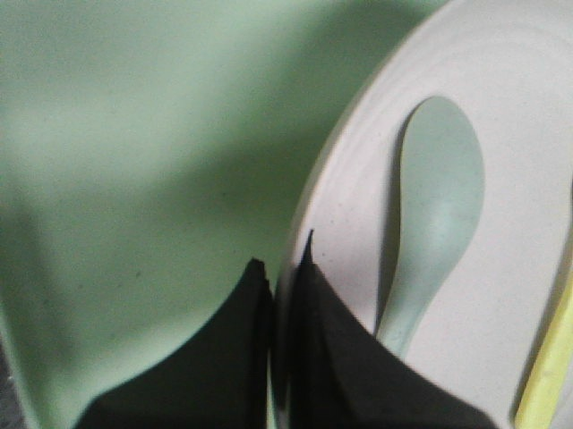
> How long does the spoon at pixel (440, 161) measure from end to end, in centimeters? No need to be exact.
8 cm
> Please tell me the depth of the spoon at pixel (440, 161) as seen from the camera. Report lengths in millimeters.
166 mm
